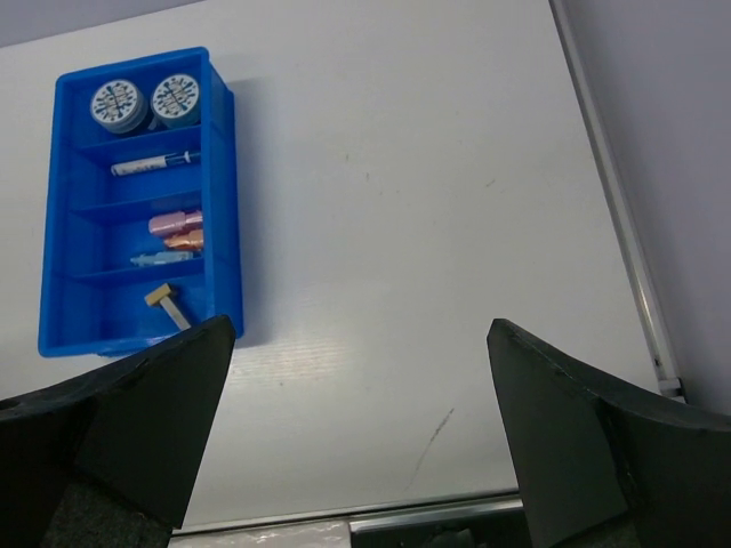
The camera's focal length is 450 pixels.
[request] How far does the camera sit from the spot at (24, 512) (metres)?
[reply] 0.066 m
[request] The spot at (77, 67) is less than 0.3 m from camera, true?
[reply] No
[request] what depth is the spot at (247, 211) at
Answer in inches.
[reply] 22.2 in
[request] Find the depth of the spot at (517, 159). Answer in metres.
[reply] 0.536 m
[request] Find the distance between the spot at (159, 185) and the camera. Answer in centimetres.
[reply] 58.3 cm
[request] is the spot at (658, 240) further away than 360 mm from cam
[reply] Yes
